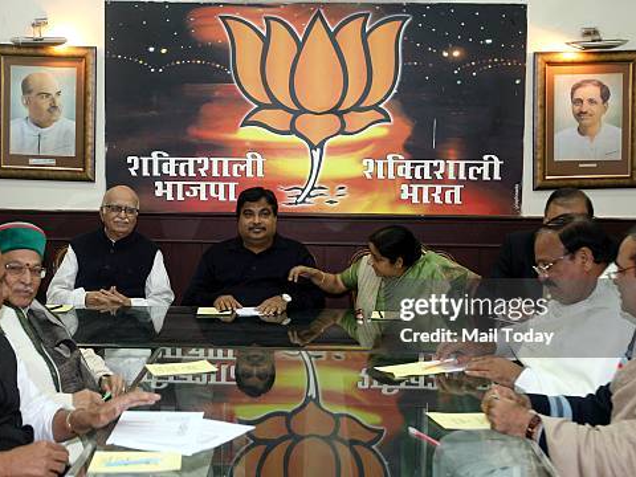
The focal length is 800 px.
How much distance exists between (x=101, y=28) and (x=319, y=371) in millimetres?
4083

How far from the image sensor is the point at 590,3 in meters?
5.94

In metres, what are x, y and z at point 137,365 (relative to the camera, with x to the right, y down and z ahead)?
(-0.68, 0.47, 2.98)

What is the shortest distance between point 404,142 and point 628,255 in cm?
381

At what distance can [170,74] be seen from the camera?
5901 mm

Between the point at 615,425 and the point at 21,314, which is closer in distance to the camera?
the point at 615,425

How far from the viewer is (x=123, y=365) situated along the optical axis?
3041 millimetres

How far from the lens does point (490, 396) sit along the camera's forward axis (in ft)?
7.11

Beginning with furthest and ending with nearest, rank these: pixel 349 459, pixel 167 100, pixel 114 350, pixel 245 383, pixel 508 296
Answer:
pixel 167 100 > pixel 508 296 > pixel 114 350 > pixel 245 383 > pixel 349 459

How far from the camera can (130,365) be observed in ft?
9.90

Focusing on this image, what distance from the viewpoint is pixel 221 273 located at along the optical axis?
185 inches

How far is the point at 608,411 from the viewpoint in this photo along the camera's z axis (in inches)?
93.2

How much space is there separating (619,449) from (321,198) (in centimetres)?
416

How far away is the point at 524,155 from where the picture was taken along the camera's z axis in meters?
5.95

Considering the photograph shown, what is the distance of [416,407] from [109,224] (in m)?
3.06

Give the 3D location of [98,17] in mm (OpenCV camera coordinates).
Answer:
(-1637, -1646, 5932)

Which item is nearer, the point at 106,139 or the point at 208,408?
the point at 208,408

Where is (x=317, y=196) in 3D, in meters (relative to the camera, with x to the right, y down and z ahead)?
(-0.01, -0.31, 5.97)

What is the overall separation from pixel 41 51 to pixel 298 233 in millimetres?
2340

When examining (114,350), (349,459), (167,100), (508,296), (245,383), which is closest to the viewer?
(349,459)

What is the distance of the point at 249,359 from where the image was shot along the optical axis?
9.61ft

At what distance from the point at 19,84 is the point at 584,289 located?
4610mm
